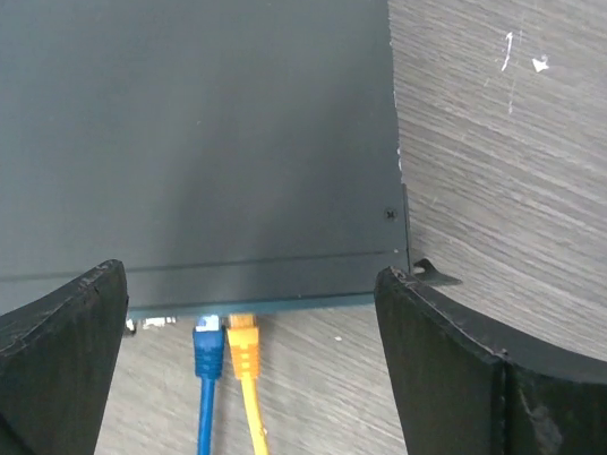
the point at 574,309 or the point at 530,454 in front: the point at 530,454
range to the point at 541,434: 7 cm
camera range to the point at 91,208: 19 cm
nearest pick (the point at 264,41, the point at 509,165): the point at 264,41
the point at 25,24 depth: 19 cm
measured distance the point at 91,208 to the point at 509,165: 19 cm
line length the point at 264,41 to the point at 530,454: 17 cm
